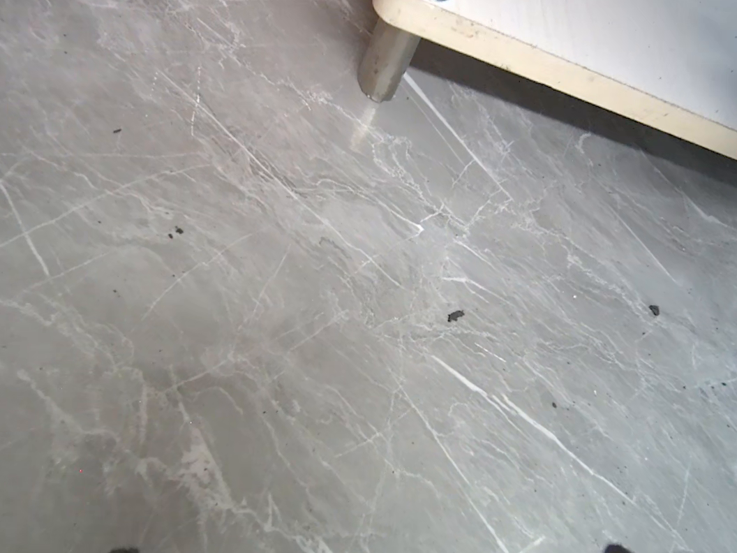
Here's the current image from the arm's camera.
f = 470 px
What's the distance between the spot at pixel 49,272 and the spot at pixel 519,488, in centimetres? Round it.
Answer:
22cm
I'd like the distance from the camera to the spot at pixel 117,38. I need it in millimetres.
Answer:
236mm
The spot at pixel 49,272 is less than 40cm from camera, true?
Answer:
yes
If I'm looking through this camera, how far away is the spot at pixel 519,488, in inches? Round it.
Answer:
8in
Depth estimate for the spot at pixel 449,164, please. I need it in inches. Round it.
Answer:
11in
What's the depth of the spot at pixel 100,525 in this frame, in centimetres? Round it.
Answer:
16cm
